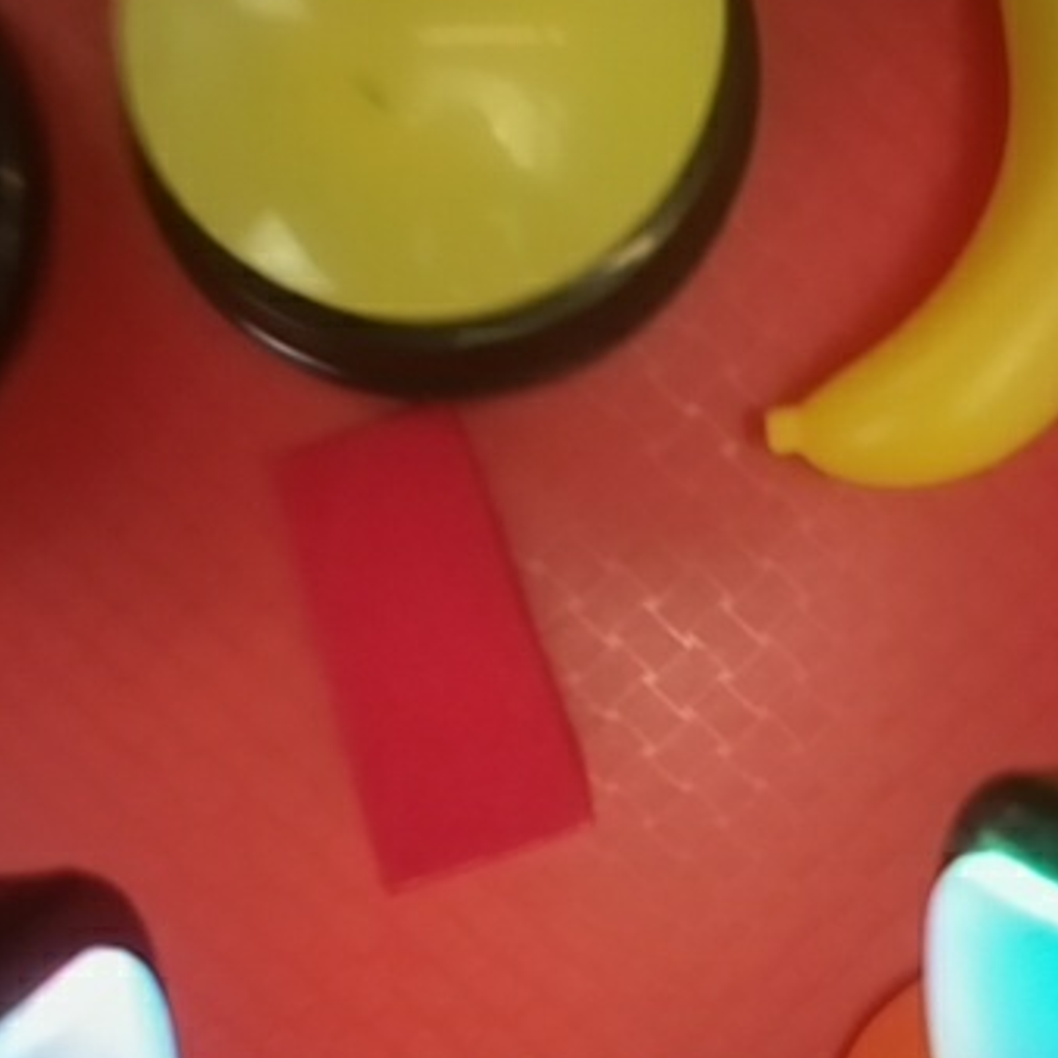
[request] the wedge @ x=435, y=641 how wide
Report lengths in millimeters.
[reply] It's about 31 mm across.
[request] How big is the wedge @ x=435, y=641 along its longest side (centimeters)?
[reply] I'd say 6.5 cm.
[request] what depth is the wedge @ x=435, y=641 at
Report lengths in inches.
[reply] I'd estimate 5.8 in.
